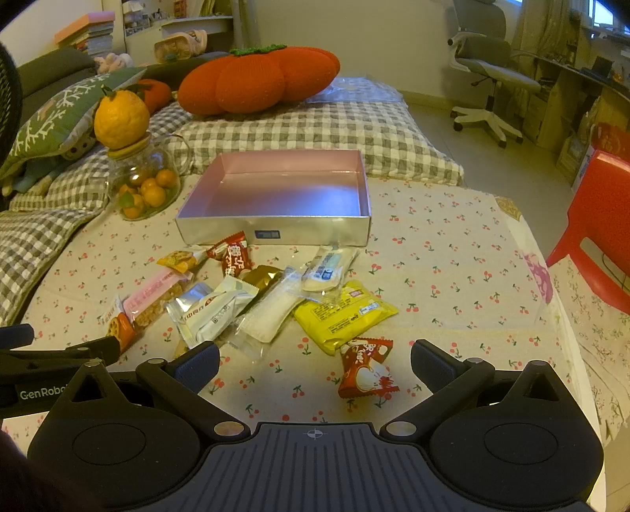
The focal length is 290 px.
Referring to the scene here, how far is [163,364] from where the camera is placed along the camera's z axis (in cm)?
8.7

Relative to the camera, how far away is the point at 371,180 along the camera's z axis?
19.19 inches

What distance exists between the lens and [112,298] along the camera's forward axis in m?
0.326

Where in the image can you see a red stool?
[599,221]

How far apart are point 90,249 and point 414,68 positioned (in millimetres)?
2330

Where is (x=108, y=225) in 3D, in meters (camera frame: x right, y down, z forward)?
(-0.383, -0.086, 0.440)

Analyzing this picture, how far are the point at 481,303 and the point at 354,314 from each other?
0.163m

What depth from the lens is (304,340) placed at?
284mm

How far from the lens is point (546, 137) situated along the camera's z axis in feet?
4.991

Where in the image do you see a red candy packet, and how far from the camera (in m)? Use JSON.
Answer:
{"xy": [366, 372], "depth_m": 0.228}

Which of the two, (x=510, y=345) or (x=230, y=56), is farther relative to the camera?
(x=230, y=56)

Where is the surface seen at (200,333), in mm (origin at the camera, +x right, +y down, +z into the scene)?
(-106, 56, 251)

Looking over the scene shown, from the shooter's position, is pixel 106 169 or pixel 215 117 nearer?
pixel 106 169

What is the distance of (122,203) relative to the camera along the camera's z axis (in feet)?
1.360

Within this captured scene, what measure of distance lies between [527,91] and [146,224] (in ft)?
8.463

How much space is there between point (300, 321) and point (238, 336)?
0.063 meters

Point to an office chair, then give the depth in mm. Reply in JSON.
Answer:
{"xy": [488, 59], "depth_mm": 1309}

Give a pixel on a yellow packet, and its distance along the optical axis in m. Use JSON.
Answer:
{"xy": [345, 313], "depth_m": 0.279}

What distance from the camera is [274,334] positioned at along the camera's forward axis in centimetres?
27.4

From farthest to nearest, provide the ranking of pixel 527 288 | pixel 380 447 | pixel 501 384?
pixel 527 288 → pixel 501 384 → pixel 380 447

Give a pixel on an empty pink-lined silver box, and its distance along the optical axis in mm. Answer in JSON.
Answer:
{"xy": [276, 189], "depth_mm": 472}

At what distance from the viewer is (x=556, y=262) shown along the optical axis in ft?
1.411
